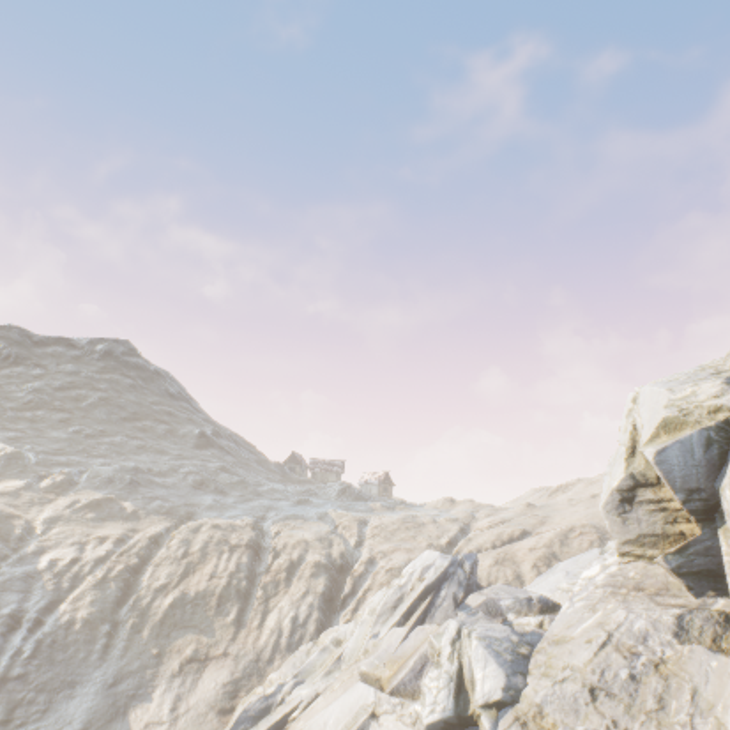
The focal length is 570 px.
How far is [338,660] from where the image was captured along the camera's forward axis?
3286 centimetres

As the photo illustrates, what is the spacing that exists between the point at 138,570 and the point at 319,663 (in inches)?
791

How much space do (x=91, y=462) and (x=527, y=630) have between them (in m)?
64.1

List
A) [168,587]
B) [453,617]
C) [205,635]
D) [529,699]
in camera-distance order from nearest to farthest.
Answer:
[529,699]
[453,617]
[205,635]
[168,587]

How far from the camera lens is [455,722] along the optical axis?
74.9 ft

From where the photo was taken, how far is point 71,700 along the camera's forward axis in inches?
1223

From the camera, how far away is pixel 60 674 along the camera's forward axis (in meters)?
32.6

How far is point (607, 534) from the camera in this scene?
47.8 meters

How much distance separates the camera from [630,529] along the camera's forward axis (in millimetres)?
26223

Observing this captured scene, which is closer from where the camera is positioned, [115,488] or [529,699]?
[529,699]

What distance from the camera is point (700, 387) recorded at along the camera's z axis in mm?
23924

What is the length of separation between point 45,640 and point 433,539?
33478 mm

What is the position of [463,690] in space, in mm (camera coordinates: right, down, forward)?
(4081, 13809, 23867)

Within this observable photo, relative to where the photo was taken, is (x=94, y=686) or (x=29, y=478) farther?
(x=29, y=478)

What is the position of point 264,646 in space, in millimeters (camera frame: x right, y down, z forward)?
(-6913, 19076, 37294)

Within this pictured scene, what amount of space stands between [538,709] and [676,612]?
6.32 m

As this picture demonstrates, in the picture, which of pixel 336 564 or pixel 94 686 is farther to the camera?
pixel 336 564

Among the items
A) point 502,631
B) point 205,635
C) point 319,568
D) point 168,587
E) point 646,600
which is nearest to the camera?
point 646,600

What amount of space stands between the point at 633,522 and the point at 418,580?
13002 millimetres

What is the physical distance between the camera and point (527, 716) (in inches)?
847

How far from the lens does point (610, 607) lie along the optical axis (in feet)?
78.8

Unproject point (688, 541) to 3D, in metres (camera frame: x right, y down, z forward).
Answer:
(12.54, 7.01, 22.87)

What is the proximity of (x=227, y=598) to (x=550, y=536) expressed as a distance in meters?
26.8
